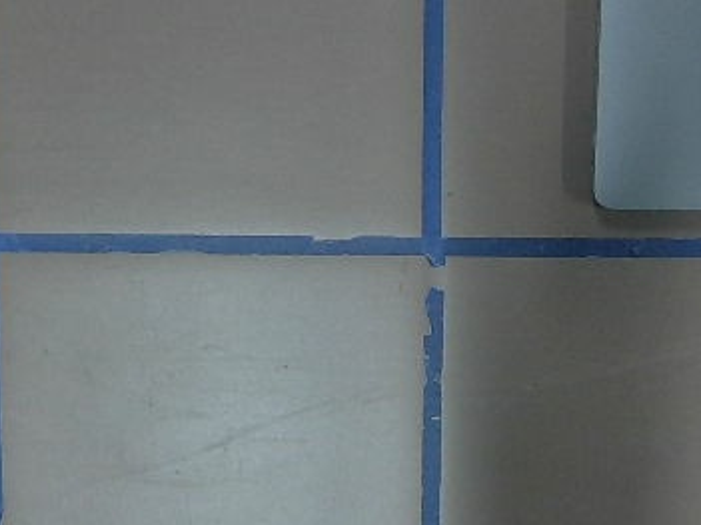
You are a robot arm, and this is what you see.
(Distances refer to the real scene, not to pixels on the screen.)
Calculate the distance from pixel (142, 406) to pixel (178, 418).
About 0.020 metres, straight-line.
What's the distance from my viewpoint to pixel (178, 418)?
Roughly 0.498 metres from the viewpoint.
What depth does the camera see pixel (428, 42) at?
I'd say 0.463 metres.
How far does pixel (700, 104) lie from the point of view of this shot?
I'd estimate 0.450 metres.
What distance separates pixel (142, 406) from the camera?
I'd estimate 0.499 metres.
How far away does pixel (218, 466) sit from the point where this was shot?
It's 0.498 metres away.
